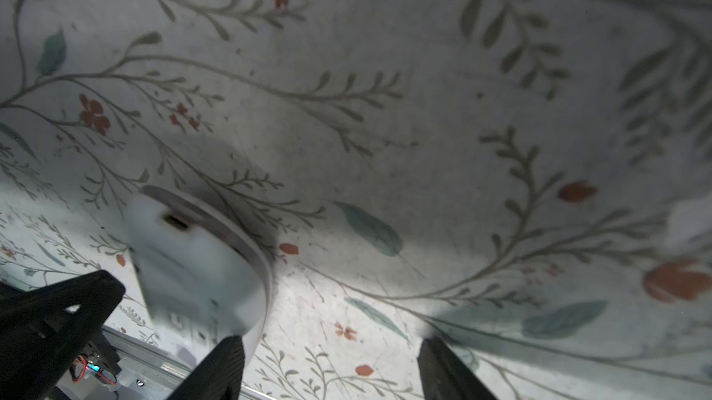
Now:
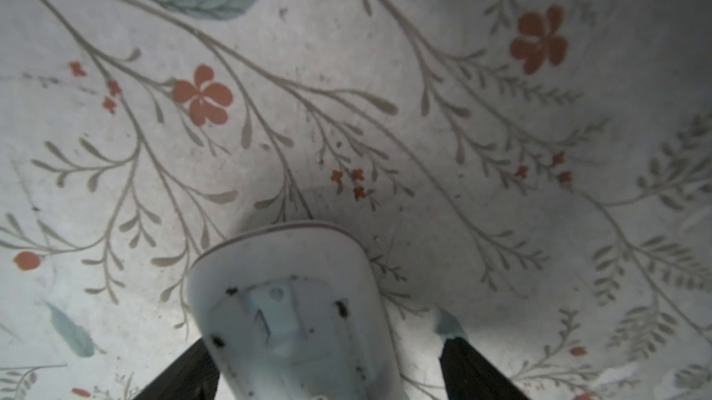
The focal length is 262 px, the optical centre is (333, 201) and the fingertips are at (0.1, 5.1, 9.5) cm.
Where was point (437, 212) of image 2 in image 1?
[250, 102]
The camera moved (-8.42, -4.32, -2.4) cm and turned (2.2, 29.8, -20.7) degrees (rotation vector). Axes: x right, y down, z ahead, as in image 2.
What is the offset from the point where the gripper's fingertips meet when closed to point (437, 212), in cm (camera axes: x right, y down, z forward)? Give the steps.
Match in image 1: (250, 102)
Lens distortion: small
Corrected for the turn = (250, 102) rotated by (-2.2, -29.8, 20.7) degrees = (119, 23)
Disparity in x = 119 - 437 = -318 px
Pixels from centre = 119 - 333 = -214 px
Depth = (focal length * move right - pixels from centre * move ahead) / disparity = (262 * (-8.42) - (-214) * (-2.4)) / (-318) = (-2206.04 - 513.6) / (-318) = -2719.64 / (-318) = 8.6 cm
Right of the camera = (x - centre x) * depth / focal length = (437 - 333) * 8.6 / 262 = 3.4 cm
Down from the camera = (y - centre y) * depth / focal length = (212 - 201) * 8.6 / 262 = 0.4 cm
Offset = (right, down, depth) - fingertips = (3.4, 0.4, 8.6) - (0.1, 5.1, 9.5) = (3.3, -4.7, -0.9) cm
Is that point where the fingertips would close? no
